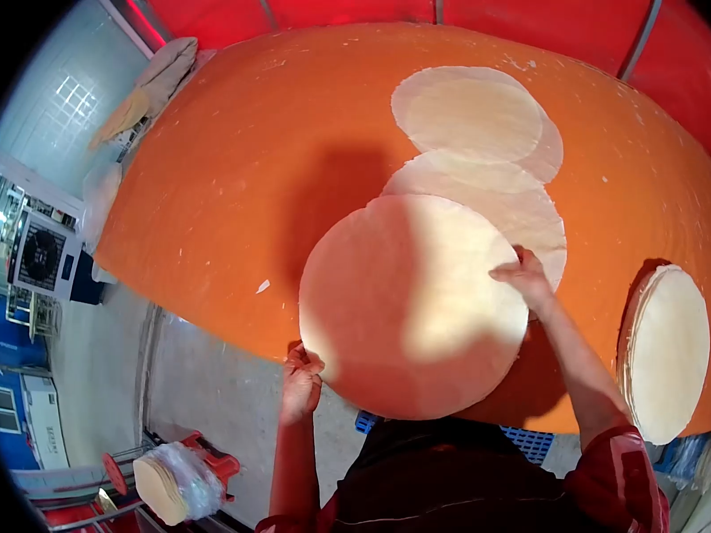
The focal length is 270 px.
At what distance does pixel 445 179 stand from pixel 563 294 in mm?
317

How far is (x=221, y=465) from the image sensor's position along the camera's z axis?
4.153 feet

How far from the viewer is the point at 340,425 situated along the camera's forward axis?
1214 mm

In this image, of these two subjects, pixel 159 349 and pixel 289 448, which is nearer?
pixel 289 448

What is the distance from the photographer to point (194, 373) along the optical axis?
5.092ft

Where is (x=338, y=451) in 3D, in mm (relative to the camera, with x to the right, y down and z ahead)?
(-116, 978, 1216)

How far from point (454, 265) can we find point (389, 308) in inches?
5.05

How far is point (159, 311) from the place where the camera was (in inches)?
70.24

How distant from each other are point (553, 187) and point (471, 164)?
0.608 ft

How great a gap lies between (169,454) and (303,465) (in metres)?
1.560

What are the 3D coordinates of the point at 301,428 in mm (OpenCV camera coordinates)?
(-82, 225, 330)

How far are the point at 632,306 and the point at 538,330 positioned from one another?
9.72 inches

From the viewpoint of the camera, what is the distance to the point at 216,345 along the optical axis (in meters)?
1.521

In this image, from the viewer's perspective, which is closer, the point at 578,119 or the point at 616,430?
the point at 616,430

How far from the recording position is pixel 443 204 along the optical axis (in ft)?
1.518

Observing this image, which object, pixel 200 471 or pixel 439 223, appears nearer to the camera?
pixel 439 223

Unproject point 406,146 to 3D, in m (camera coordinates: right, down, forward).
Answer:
(0.102, -0.256, 0.533)

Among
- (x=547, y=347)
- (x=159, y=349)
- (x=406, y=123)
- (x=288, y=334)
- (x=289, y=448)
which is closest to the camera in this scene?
(x=289, y=448)

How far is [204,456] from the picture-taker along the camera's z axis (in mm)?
1249

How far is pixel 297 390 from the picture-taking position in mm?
350

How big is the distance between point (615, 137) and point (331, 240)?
87.0 cm

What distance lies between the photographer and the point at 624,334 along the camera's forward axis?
0.320 metres

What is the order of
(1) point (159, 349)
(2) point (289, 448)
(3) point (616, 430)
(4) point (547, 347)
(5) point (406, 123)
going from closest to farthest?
(3) point (616, 430)
(2) point (289, 448)
(4) point (547, 347)
(5) point (406, 123)
(1) point (159, 349)
